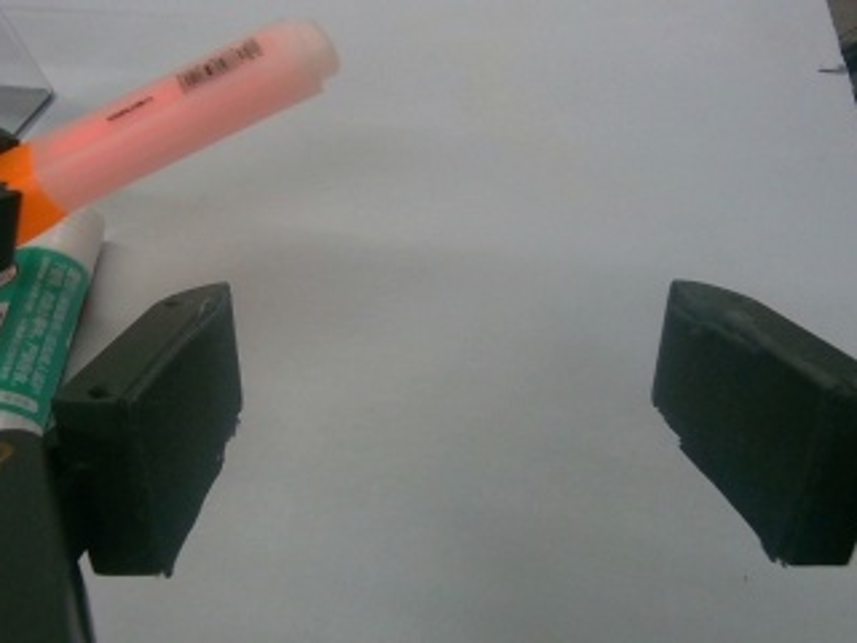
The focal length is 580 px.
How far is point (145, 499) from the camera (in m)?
0.073
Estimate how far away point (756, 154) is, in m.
0.216
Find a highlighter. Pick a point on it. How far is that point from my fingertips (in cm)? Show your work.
Where the fingertips would meet: pixel (452, 355), depth ≈ 11.2 cm
Highlighter: pixel (65, 167), depth ≈ 14.6 cm
Forward = object depth − fingertip depth = 14.6 − 11.2 = 3.4 cm
Right of the fingertips ≈ -9.5 cm
Down from the fingertips ≈ -4.5 cm
Distance = √(forward² + right² + down²) = √(3.4² + (-9.5)² + (-4.5)²) = 11.0 cm
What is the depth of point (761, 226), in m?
0.197
